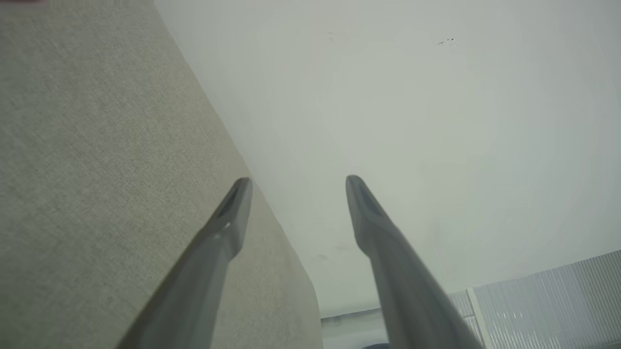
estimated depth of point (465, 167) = 772 millimeters
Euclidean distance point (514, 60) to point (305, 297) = 798 millimeters
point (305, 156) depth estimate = 692 millimeters
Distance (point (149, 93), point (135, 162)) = 89 millimeters
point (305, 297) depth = 559 millimeters
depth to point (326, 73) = 572 millimeters
